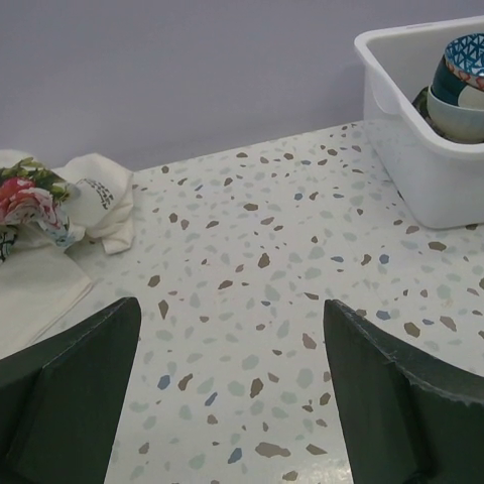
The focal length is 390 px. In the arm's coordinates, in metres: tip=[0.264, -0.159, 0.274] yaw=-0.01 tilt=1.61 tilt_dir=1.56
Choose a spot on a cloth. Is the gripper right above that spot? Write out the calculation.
Cloth: at (2, 236)
Where the gripper would land: (271, 482)
Gap right in the picture ≈ -0.311 m
Gap up in the picture ≈ 0.251 m
Picture right, in the arm's axes = (cos(yaw), sin(yaw)) = (cos(-0.01), sin(-0.01)) = (1.000, -0.010)
Picture up, in the arm's axes = (-sin(yaw), cos(yaw)) = (0.010, 1.000)
Move = gap right · picture right + gap up · picture up = -0.311 · (1.000, -0.010) + 0.251 · (0.010, 1.000) = (-0.308, 0.254) m
Target = tip + move = (0.264, -0.159) + (-0.308, 0.254) = (-0.044, 0.095) m
Length of the move = √((-0.308)² + 0.254²) = 0.399 m
Lined up (within 0.02 m)? 0.399 ≥ 0.02, so no
